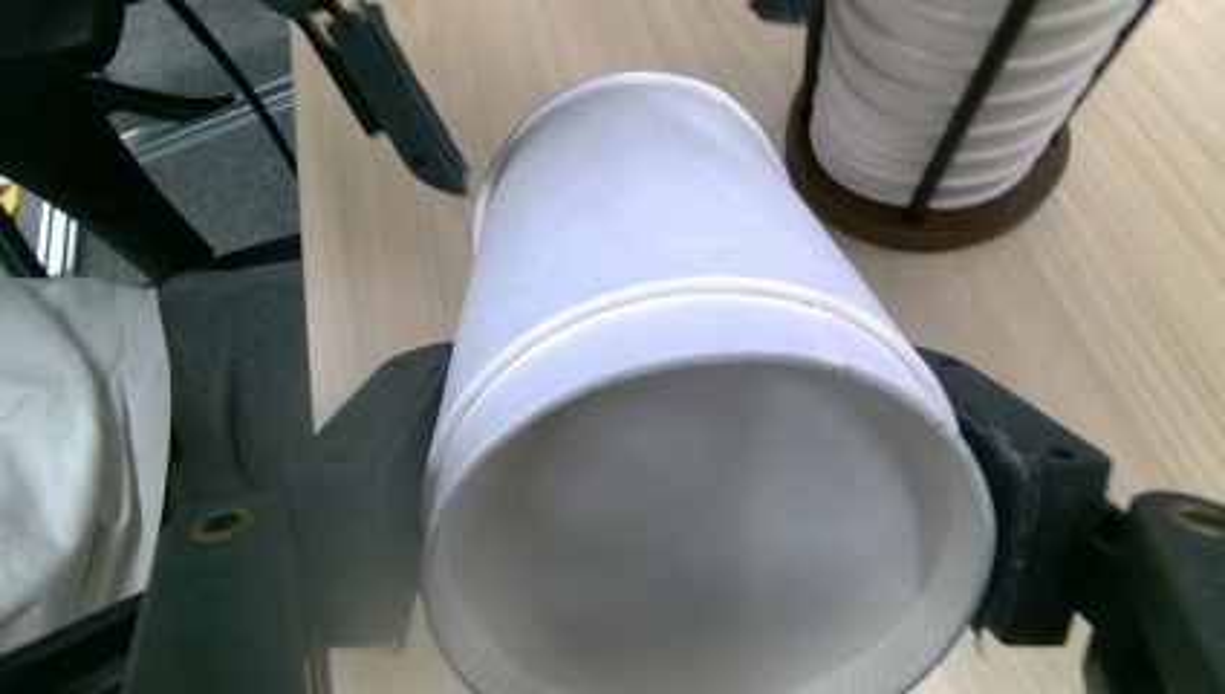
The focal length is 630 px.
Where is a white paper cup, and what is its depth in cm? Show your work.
Position in the image: (709, 501)
Endpoints: (448, 381), (936, 387)
Size in the image = sqrt((936 - 448)**2 + (387 - 381)**2) = 488 px
Real size ~ 5.4 cm
Distance from the camera = focal length * real size / size in the image = 630 * 5.4 / 488 = 7.0 cm
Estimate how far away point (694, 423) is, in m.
0.073
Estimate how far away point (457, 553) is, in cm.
7.4
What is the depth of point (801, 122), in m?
0.262
